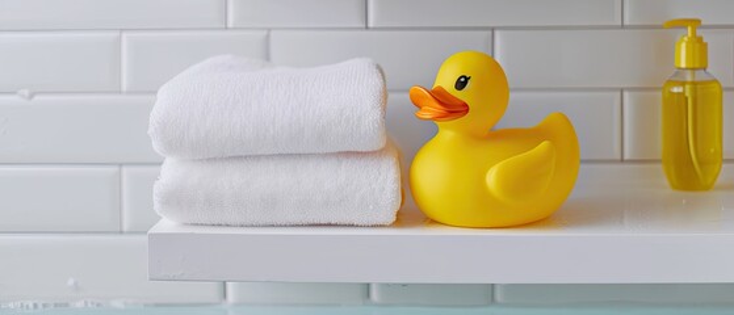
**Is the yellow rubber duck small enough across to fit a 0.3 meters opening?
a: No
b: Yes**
b

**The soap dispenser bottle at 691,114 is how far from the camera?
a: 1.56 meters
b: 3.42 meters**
a

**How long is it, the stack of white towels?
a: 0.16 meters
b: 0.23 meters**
b

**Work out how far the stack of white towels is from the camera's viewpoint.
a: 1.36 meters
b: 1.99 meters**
a

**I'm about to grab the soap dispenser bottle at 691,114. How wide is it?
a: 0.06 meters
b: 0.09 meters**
a

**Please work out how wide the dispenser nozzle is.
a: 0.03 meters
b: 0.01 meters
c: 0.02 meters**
a

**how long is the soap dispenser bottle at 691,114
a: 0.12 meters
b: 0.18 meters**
b

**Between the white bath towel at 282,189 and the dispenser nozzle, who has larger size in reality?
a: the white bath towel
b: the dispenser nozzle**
a

